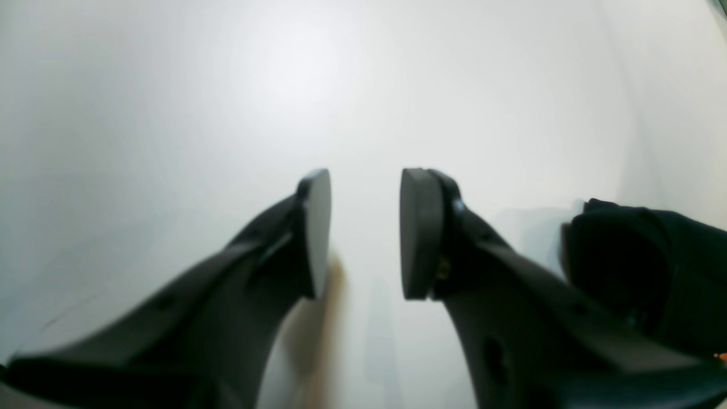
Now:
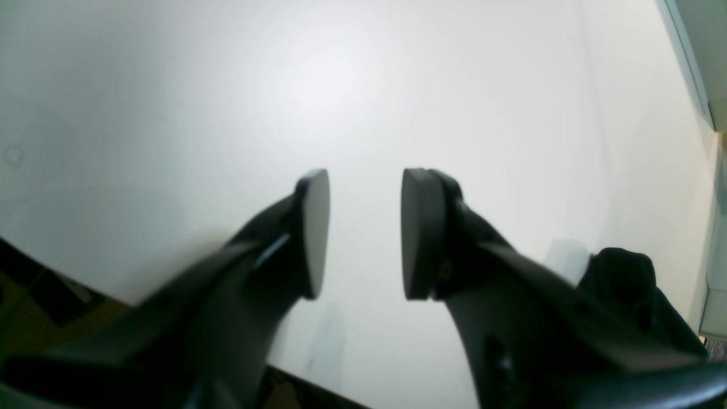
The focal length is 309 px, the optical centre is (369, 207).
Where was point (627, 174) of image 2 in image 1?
[661, 78]
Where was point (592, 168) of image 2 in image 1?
[606, 80]
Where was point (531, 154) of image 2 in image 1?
[511, 78]
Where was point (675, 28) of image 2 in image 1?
out of view
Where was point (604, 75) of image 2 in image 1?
out of view
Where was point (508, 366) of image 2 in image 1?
on the gripper
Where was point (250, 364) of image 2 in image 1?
on the gripper
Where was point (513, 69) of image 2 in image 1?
out of view
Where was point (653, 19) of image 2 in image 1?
out of view
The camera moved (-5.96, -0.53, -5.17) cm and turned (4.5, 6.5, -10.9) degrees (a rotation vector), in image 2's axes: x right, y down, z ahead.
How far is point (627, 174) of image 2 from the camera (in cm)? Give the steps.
Match in image 1: (661, 78)
Lens distortion: small
Without the rotation = (661, 78) rotated by (-4.5, -6.5, 10.9) degrees = (610, 163)
Parallax in x = 610 − 627 = -17 px
Pixels from centre = 610 − 369 = 241 px
Depth = (focal length × move right − pixels from centre × move ahead) ÷ parallax = (309 × (-5.96) − 241 × (-5.17)) ÷ (-17) = (-1841.64 − (-1245.97)) ÷ (-17) = -595.67 ÷ (-17) = 35.0 cm
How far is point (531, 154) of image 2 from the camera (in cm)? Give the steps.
Match in image 1: (511, 78)
Lens distortion: small
Without the rotation = (511, 78) rotated by (-4.5, -6.5, 10.9) degrees = (485, 134)
Parallax in x = 485 − 531 = -46 px
Pixels from centre = 485 − 369 = 116 px
Depth = (focal length × move right − pixels from centre × move ahead) ÷ parallax = (309 × (-5.96) − 116 × (-5.17)) ÷ (-46) = (-1841.64 − (-599.72)) ÷ (-46) = -1241.92 ÷ (-46) = 27.0 cm
